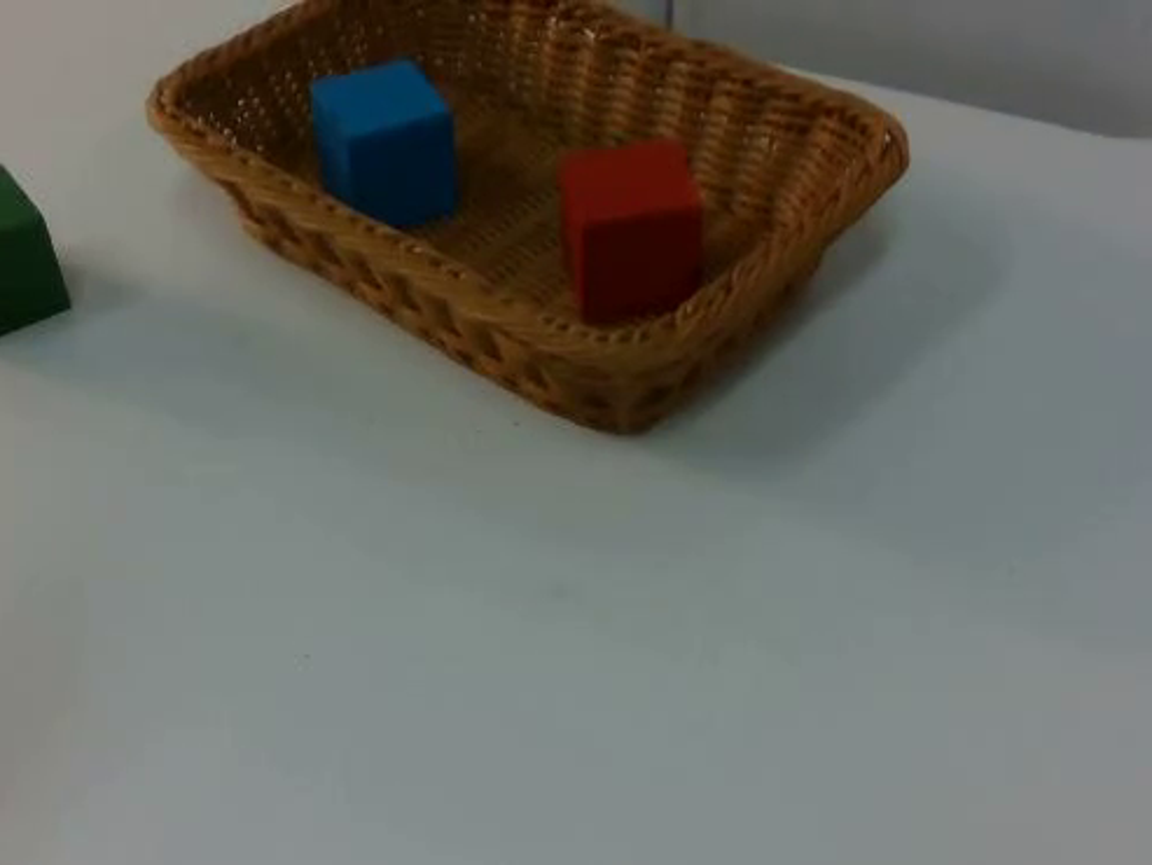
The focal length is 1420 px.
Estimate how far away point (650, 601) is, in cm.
50.6
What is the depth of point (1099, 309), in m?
0.596
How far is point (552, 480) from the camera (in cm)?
54.9
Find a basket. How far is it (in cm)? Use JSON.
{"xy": [487, 316], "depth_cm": 52.2}
